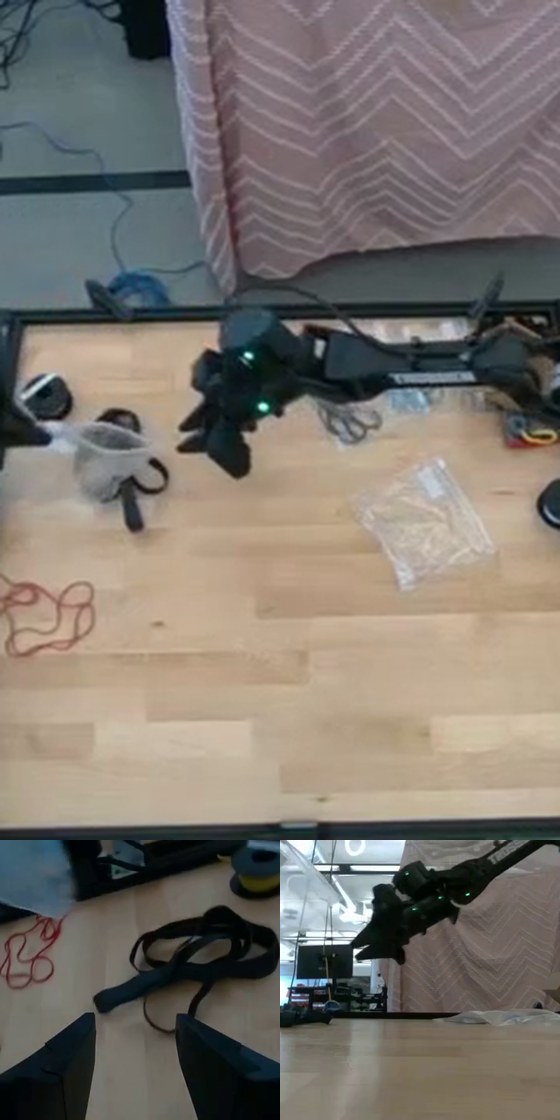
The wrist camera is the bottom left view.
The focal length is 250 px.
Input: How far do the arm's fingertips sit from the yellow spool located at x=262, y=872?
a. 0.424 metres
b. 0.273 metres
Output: b
